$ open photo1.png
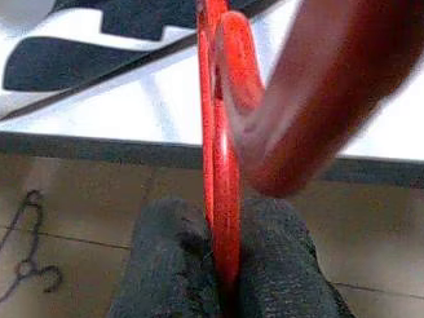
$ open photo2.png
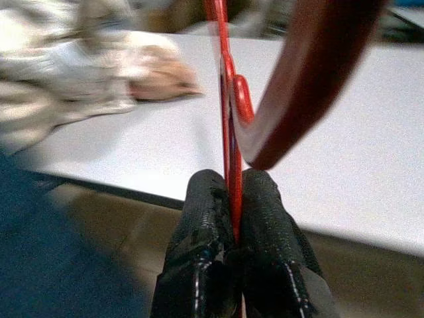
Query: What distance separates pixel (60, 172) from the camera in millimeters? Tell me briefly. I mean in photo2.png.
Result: Pixel (60, 172) sits about 289mm away.
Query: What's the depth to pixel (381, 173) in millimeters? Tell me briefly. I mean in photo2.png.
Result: That's 287mm.
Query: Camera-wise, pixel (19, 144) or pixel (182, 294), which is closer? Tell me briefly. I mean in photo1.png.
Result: pixel (182, 294)
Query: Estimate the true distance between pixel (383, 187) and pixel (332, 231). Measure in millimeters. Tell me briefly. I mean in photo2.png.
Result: The distance is about 89mm.
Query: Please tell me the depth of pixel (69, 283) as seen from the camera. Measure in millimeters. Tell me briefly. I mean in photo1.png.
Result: Around 919mm.
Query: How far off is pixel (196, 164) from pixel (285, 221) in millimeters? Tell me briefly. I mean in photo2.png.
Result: Just about 234mm.
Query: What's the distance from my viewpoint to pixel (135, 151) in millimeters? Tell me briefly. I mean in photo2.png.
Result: It's about 318mm away.
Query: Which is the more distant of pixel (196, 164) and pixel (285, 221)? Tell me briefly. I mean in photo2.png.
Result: It would be pixel (196, 164).
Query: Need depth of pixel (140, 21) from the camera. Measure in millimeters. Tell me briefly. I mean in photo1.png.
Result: Pixel (140, 21) sits about 202mm away.
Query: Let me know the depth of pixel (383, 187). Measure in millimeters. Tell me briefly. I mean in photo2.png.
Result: I'd estimate 270mm.
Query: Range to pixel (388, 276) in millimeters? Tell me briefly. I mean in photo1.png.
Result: About 839mm from the camera.
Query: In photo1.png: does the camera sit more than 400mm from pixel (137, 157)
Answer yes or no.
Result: no
